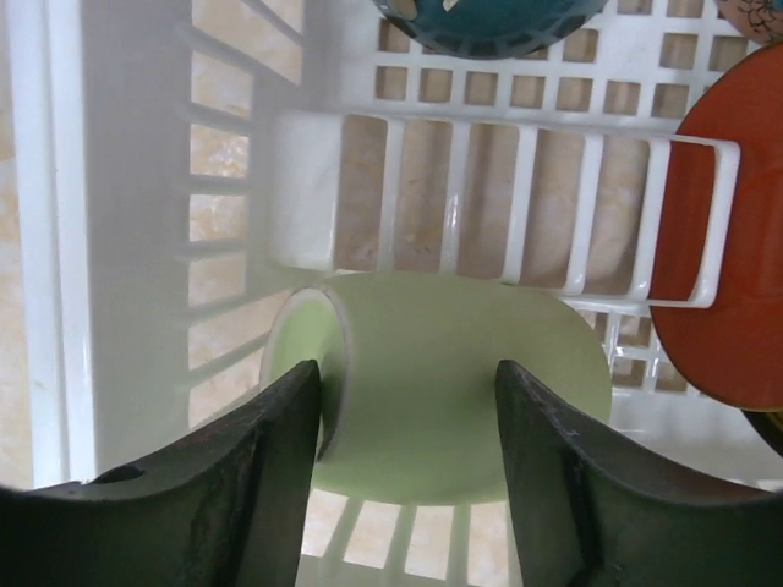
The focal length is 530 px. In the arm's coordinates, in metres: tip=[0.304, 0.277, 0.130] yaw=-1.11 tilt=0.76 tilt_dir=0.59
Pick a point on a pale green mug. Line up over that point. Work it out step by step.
Pale green mug: pixel (444, 380)
Going straight down, the gripper lands at: (409, 370)
Gap right in the image ≈ 0.009 m
Gap up in the image ≈ -0.004 m
Image right, in the arm's axes = (cos(yaw), sin(yaw)) = (cos(-1.11), sin(-1.11)) = (0.445, -0.896)
Image up, in the arm's axes = (-sin(yaw), cos(yaw)) = (0.896, 0.445)
Move = gap right × image right + gap up × image up = 0.009 × (0.445, -0.896) + (-0.004) × (0.896, 0.445) = (0.000, -0.010) m
Goal = tip + move = (0.304, 0.277) + (0.000, -0.010) = (0.304, 0.267) m
Length of the move = √(0.000² + (-0.010)²) = 0.010 m
Already lined up (within 0.02 m)? 0.010 < 0.02, so yes
